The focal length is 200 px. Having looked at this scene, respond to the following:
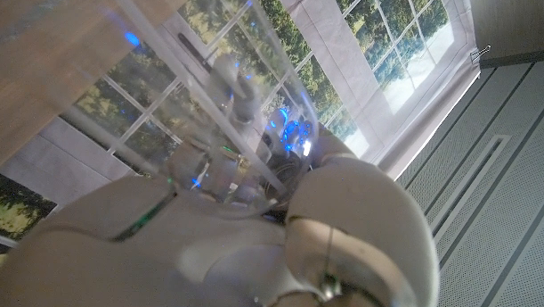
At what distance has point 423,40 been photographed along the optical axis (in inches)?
29.84

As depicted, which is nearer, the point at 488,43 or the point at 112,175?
the point at 112,175

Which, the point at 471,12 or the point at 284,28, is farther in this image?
the point at 471,12

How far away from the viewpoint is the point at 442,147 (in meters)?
1.48

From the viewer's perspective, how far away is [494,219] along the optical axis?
41.15 inches

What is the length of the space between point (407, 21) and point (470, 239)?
1075mm

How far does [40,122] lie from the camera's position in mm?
376

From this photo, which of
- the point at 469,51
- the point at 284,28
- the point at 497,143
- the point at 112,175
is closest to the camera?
the point at 112,175

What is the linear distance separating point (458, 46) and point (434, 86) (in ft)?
0.58

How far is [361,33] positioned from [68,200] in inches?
35.85

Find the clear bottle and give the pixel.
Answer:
(209, 116)

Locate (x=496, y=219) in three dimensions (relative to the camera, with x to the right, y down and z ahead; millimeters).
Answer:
(1168, 316, 1041)

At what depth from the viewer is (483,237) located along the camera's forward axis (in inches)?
40.38

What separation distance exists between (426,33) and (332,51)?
16.36 inches

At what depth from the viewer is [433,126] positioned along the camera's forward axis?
82.9 cm

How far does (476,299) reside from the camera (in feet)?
3.00

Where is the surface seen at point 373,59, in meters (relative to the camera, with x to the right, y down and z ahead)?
(0.347, -0.296, 0.694)

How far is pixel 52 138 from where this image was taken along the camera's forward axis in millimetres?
422
